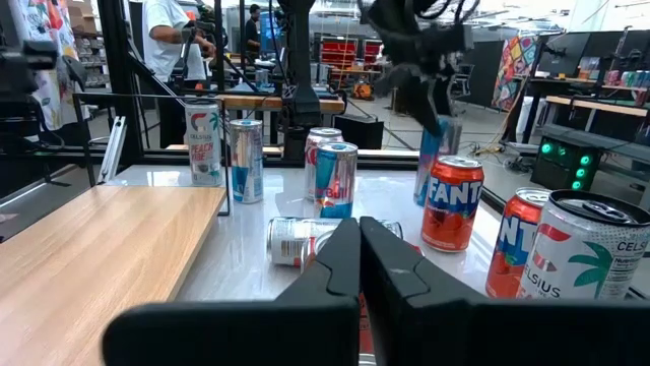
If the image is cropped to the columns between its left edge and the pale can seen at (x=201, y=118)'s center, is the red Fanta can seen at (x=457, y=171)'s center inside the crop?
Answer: No
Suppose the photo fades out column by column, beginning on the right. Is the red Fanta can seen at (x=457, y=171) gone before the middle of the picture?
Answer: Yes
